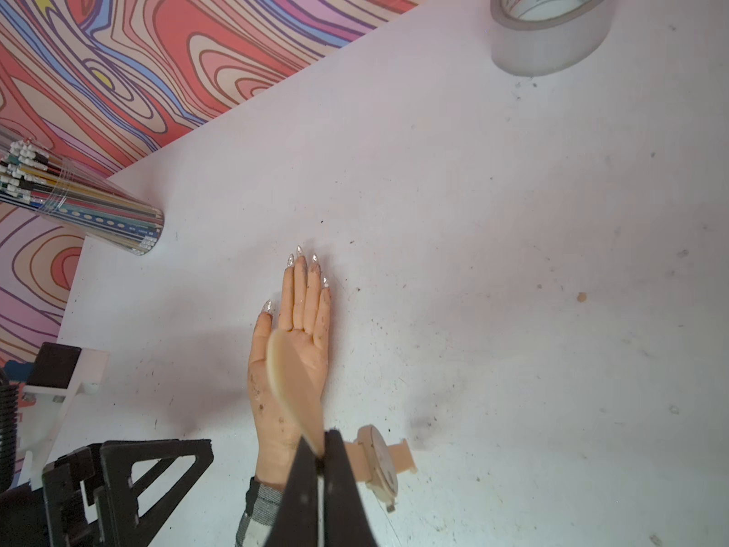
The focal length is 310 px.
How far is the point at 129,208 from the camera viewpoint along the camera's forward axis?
43.4 cm

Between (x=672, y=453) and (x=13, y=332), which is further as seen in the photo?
(x=13, y=332)

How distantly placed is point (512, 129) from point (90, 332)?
0.658m

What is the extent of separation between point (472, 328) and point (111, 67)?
25.26 inches

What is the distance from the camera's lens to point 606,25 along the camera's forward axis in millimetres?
298

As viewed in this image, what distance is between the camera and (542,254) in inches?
10.55

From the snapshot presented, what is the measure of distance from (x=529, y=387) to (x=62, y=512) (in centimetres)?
32.8

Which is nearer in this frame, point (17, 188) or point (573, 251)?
point (573, 251)

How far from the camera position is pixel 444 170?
1.062ft

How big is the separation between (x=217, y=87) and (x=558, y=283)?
1.817ft

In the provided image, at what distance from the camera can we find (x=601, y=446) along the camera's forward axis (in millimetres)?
220

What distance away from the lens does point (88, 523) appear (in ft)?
0.618

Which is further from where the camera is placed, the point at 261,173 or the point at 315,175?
the point at 261,173

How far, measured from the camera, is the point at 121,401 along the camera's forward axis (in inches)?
15.44

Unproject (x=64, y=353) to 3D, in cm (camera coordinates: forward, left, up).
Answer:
(21.7, 23.8, -5.9)

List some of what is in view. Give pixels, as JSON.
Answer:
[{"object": "watch", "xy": [379, 466]}]

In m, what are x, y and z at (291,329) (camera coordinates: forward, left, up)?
(0.311, 0.077, -0.054)

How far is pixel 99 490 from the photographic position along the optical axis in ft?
0.590
